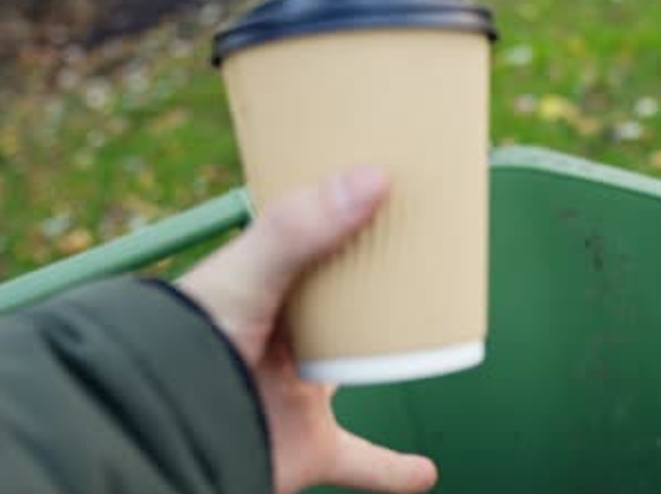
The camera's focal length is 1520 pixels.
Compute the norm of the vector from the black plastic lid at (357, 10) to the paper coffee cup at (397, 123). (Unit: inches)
1.5 inches
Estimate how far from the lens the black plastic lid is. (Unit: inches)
18.2 inches
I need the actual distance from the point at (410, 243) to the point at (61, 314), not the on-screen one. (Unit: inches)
4.3 inches
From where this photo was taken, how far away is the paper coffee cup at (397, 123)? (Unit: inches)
18.5 inches
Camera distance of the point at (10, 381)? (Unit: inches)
17.1 inches
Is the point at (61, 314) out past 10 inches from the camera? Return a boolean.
True
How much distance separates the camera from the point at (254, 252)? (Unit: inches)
18.8 inches
